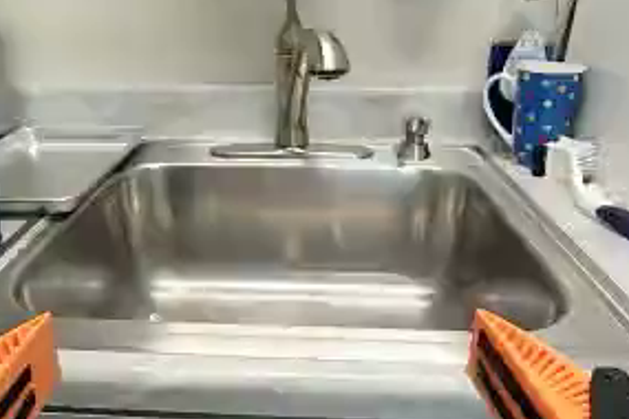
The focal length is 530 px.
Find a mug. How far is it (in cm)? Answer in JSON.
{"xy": [544, 87], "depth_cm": 72.5}
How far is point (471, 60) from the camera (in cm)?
88.1
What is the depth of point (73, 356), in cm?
42.5
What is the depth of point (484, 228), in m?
0.691
